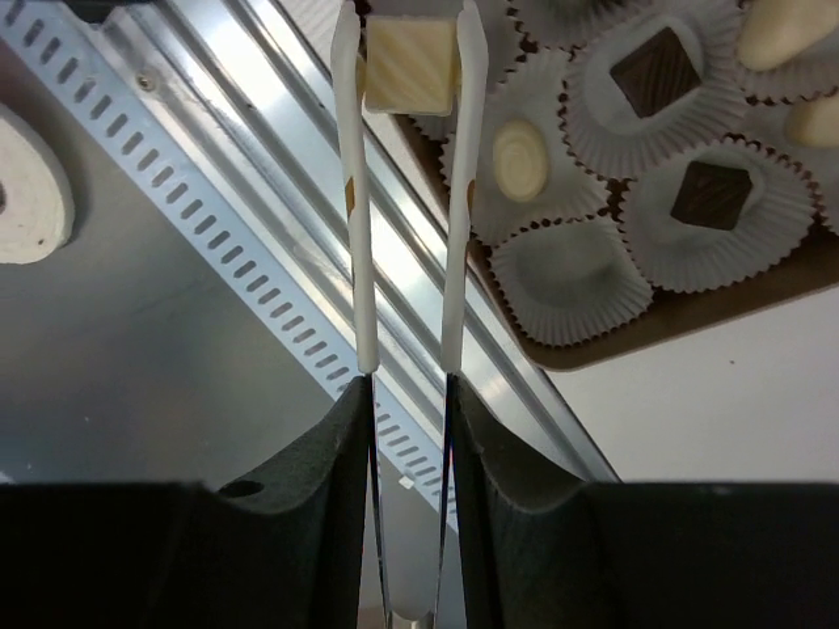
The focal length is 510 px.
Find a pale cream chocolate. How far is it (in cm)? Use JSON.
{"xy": [412, 51], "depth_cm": 13.9}
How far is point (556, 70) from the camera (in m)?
0.208
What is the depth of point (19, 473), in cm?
45.9
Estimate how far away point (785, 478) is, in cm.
31.8
